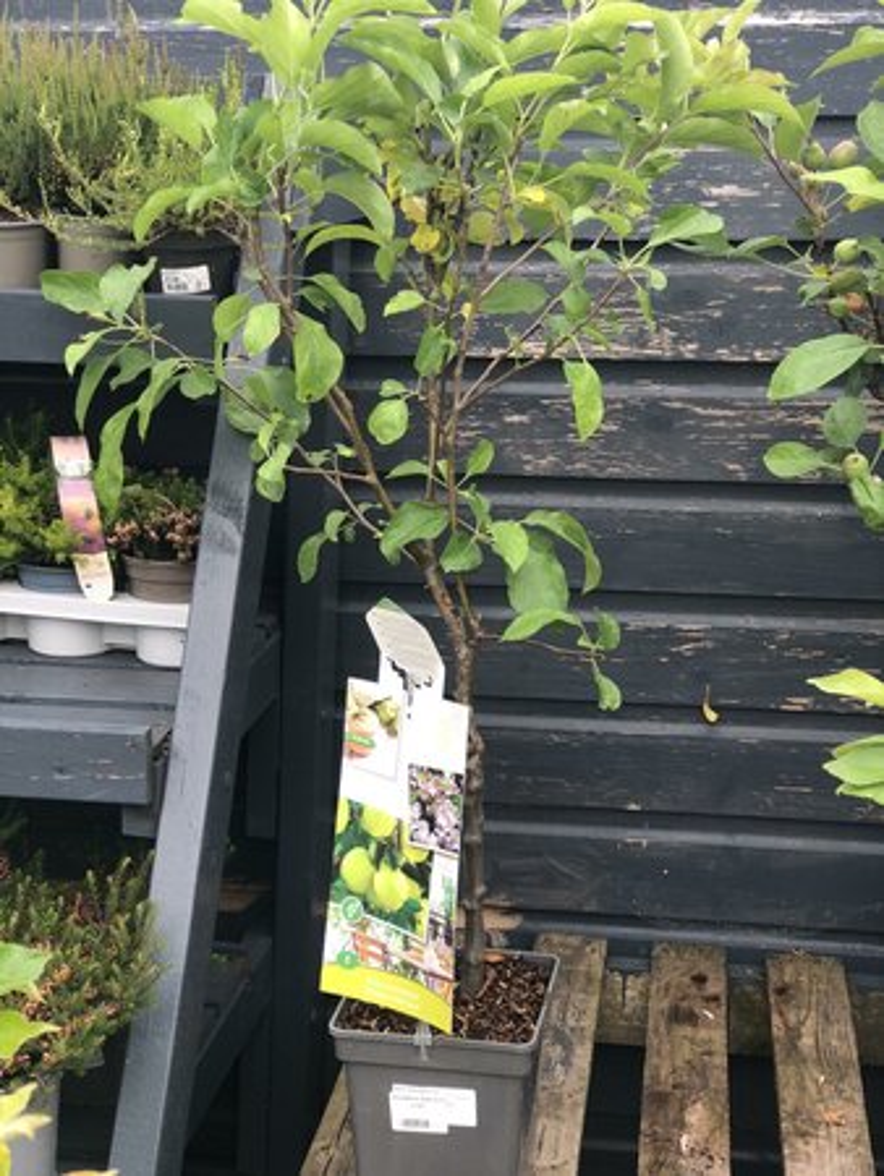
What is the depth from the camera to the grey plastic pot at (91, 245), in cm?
221.9
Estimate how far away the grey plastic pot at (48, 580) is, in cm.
234.6
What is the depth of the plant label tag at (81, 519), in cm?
231.6
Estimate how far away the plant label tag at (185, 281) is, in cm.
223.6
